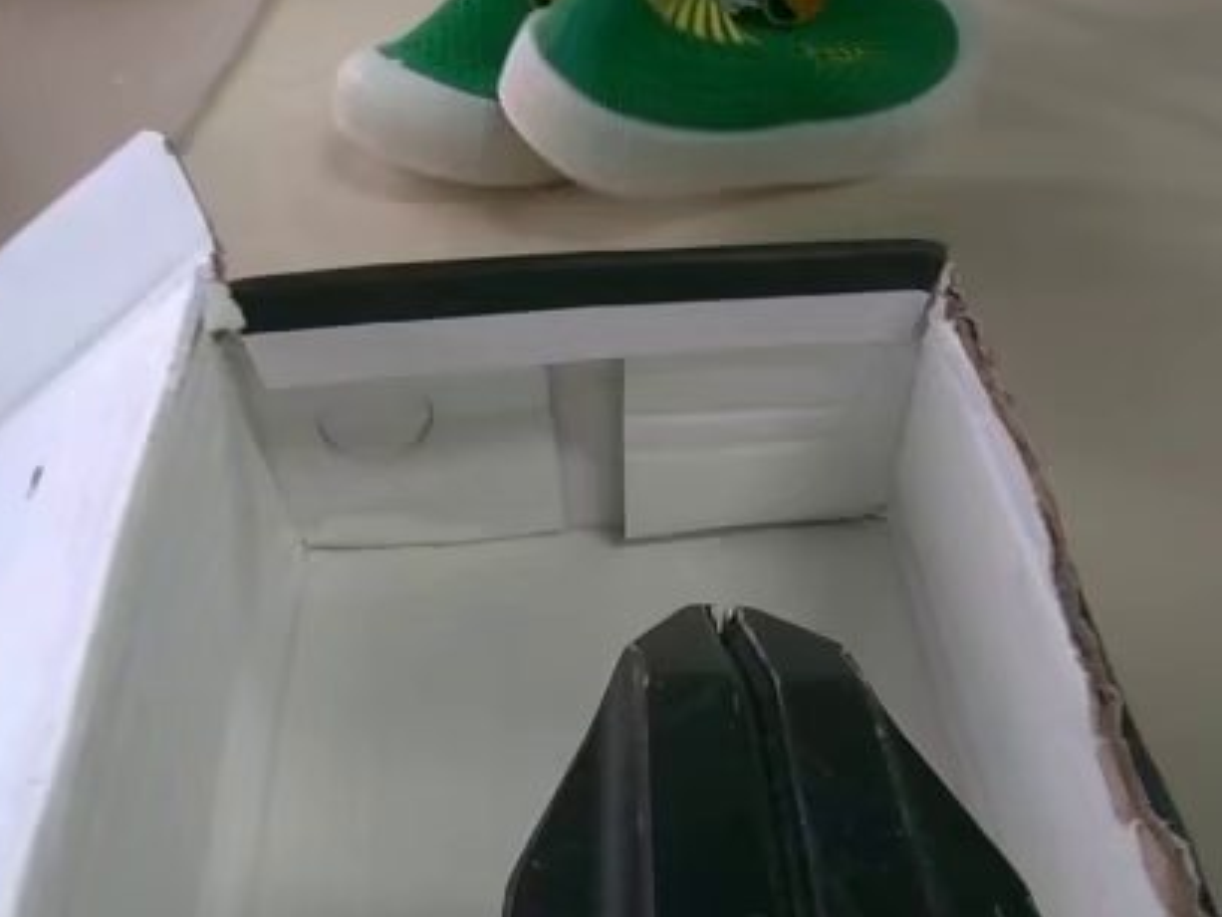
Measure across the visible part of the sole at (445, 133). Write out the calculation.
Actual span ~ 1.8 cm
Edge pixels: (428, 175), (463, 92)
Apparent span = sqrt((463 - 428)**2 + (175 - 92)**2) = 90 px
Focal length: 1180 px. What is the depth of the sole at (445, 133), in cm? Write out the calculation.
Distance = focal length * actual span / apparent span = 1180 * 1.8 / 90 = 23.6 cm
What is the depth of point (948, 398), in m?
0.161
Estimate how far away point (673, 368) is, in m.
0.172
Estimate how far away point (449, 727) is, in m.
0.178
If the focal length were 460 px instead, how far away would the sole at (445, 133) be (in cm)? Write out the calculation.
Distance = focal length * actual span / apparent span = 460 * 1.8 / 90 = 9.2 cm
